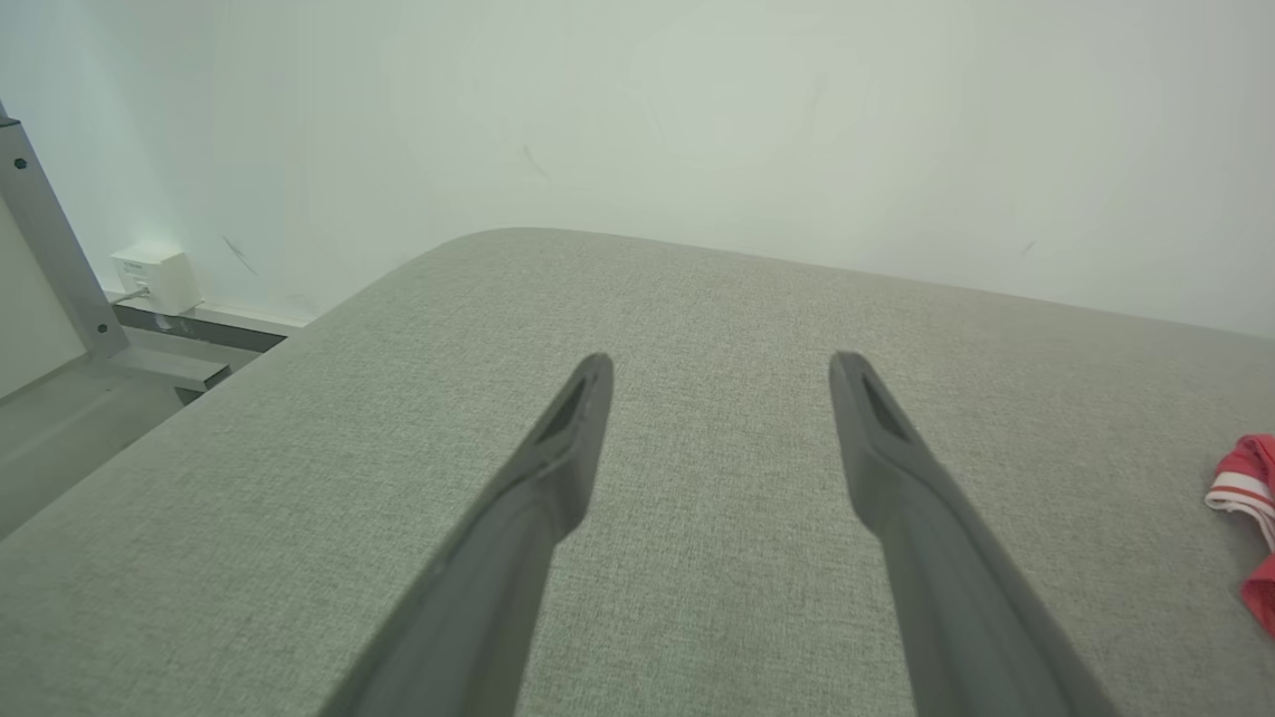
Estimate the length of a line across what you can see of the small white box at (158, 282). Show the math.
True size ≈ 10.6 cm
Endpoints: (144, 245), (170, 314)
Size in the image = √((170 − 144)² + (314 − 245)²) = 74 px
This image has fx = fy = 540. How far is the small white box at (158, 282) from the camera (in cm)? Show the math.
Depth = focal length × true size / size in the image = 540 × 10.6 / 74 = 77.4 cm
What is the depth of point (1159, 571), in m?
0.226
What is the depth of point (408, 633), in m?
0.056
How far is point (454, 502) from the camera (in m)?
0.231
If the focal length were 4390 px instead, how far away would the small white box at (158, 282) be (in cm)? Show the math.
Depth = focal length × true size / size in the image = 4390 × 10.6 / 74 = 628.8 cm
